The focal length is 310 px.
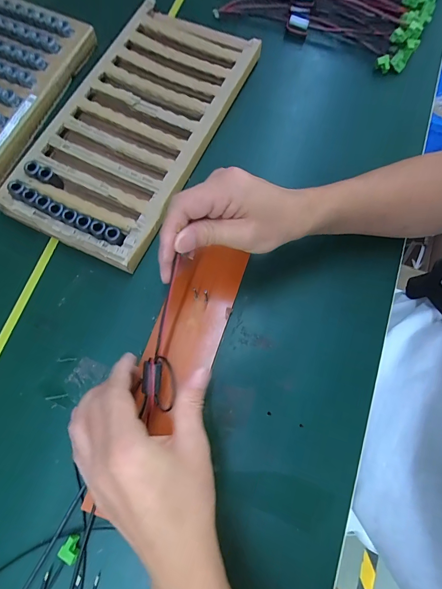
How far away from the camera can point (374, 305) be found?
0.371 m

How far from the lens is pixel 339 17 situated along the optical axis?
486mm

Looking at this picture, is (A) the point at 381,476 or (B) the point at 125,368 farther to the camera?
(A) the point at 381,476

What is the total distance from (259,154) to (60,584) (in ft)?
1.772

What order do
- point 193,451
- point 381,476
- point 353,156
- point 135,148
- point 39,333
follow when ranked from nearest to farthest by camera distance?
1. point 193,451
2. point 381,476
3. point 39,333
4. point 135,148
5. point 353,156

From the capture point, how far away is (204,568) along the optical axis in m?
0.191

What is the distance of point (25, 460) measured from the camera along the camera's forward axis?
300mm

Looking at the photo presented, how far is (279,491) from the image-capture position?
0.965 feet

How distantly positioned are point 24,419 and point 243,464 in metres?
0.227

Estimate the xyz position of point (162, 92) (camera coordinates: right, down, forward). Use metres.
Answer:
(-0.074, -0.256, 0.415)

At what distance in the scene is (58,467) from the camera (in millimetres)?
299

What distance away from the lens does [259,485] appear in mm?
296

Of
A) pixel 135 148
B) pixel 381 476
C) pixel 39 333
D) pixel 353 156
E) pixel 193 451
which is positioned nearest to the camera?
pixel 193 451

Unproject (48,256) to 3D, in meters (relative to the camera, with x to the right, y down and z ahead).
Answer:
(-0.201, -0.042, 0.369)

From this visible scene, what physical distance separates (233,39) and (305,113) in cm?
14.2

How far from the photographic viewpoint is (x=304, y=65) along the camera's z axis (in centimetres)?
46.5

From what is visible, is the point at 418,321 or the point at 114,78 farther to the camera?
the point at 114,78

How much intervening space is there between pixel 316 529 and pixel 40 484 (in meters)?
0.268

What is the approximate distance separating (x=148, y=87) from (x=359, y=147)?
0.288 meters

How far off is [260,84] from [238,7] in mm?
143

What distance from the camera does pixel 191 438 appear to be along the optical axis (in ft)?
0.744

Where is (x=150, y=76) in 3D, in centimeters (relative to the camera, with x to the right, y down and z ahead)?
(-9.2, -28.4, 42.7)

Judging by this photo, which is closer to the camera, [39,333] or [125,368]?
[125,368]
